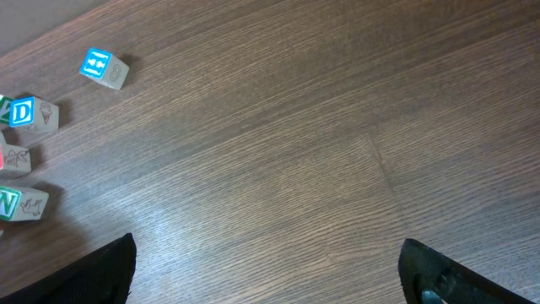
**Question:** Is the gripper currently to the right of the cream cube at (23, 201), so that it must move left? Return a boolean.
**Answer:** True

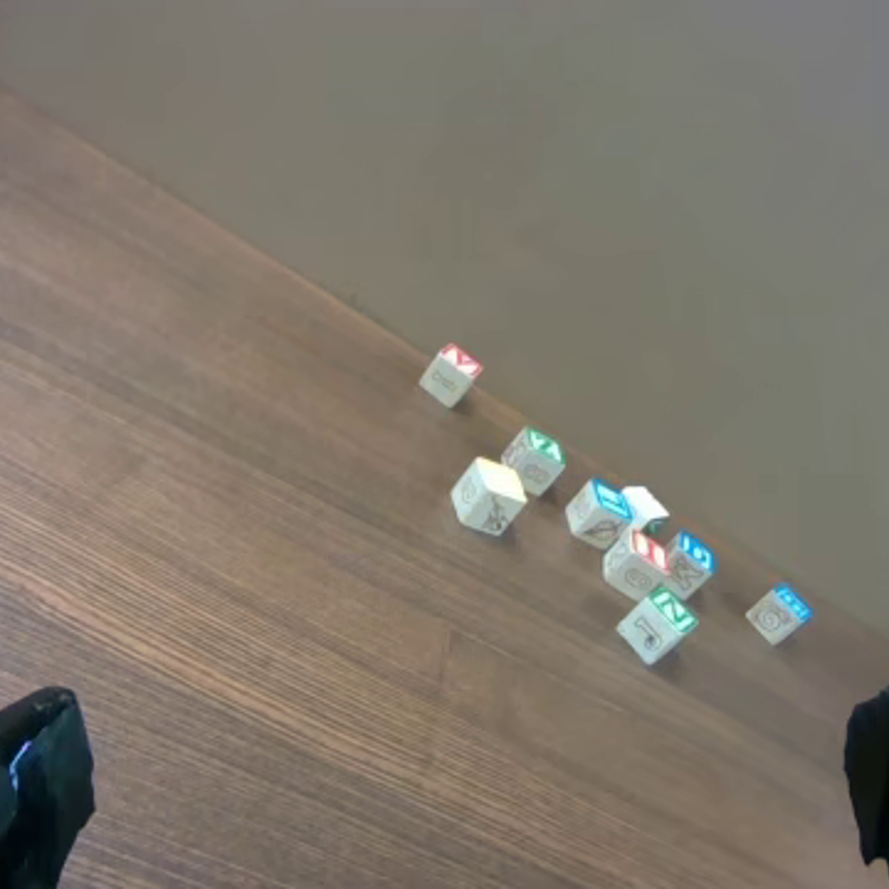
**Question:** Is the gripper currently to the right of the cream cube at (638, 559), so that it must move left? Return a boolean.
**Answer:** False

